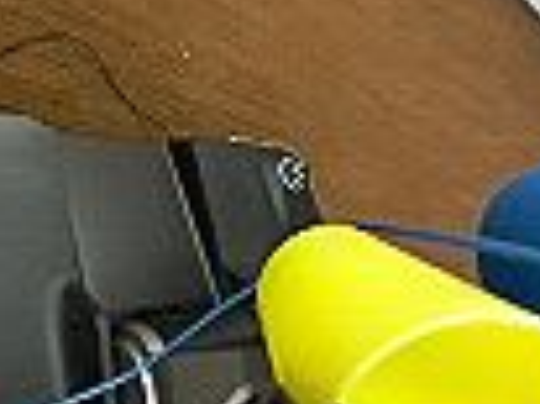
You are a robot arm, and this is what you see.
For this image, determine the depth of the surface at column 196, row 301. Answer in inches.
~23.1 inches
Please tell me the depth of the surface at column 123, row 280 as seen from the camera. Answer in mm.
~528 millimetres
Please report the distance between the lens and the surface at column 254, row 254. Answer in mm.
~651 millimetres
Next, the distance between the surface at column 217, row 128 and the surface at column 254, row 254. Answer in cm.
~41.2 centimetres
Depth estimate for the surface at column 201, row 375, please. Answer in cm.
~37.6 centimetres
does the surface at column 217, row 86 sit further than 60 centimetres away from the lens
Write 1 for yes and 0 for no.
1
